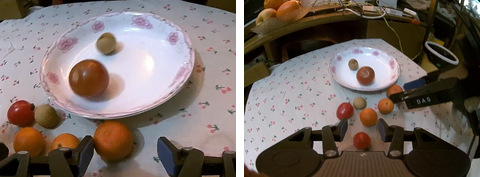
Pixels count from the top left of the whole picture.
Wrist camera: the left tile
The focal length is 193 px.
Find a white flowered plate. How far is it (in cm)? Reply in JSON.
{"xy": [151, 77], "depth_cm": 21.9}
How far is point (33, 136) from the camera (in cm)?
16.8
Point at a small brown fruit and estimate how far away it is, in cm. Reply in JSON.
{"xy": [106, 42], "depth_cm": 23.7}
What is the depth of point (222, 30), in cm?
27.5
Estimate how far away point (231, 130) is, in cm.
17.1
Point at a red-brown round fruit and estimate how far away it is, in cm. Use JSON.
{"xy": [89, 78], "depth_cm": 19.2}
